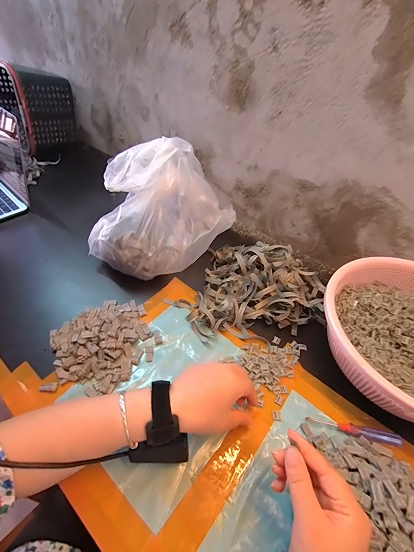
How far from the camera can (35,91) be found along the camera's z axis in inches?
34.11

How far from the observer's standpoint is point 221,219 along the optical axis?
0.565 meters

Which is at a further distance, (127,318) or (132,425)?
(127,318)

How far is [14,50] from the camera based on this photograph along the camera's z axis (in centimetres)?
113.2

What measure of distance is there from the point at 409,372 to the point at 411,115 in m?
0.375

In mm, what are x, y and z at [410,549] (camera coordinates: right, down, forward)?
(201, 270, 262)

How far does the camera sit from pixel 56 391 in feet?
1.258

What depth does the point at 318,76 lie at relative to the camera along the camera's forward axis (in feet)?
1.415

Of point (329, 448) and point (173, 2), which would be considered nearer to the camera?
point (329, 448)

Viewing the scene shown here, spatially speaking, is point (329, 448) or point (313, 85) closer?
point (329, 448)

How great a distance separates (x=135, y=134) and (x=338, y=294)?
73.5 cm

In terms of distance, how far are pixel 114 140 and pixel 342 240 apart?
79.9 cm

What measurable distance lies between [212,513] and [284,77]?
25.67 inches

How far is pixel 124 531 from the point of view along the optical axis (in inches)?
11.37

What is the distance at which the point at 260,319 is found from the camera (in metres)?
0.482

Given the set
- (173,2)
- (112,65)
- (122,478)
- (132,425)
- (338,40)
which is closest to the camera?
(132,425)

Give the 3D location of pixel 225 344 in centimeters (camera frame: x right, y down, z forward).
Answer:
(3.2, 11.6, 45.1)

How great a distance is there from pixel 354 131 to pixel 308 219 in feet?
0.599

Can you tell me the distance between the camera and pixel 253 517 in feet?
1.001

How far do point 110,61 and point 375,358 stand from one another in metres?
0.947

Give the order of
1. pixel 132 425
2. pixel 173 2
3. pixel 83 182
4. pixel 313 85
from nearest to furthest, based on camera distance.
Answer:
pixel 132 425
pixel 313 85
pixel 173 2
pixel 83 182

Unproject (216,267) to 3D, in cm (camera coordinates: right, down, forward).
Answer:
(2.1, -1.9, 57.4)

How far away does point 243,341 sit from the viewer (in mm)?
455
